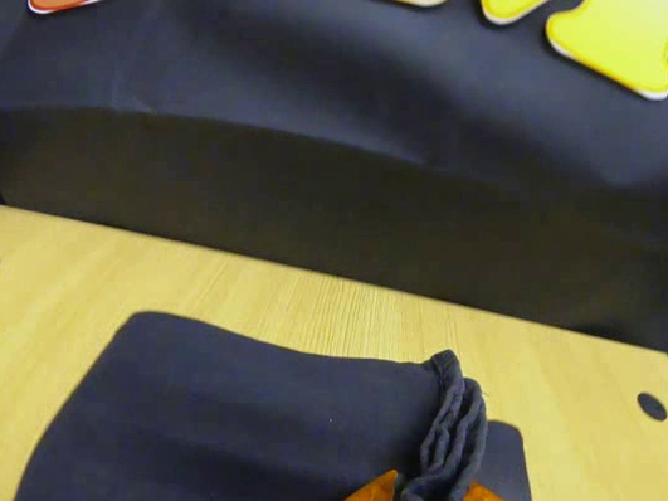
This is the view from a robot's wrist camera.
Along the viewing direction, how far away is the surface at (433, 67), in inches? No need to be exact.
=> Depth: 12 inches.
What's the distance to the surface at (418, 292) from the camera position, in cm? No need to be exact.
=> 46 centimeters or so.
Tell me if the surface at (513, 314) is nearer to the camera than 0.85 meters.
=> yes
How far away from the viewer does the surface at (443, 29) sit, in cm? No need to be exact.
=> That's 30 centimeters.
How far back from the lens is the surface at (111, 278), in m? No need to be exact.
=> 0.40 meters.
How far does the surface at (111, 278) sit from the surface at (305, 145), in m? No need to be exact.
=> Around 0.26 meters, point to point.
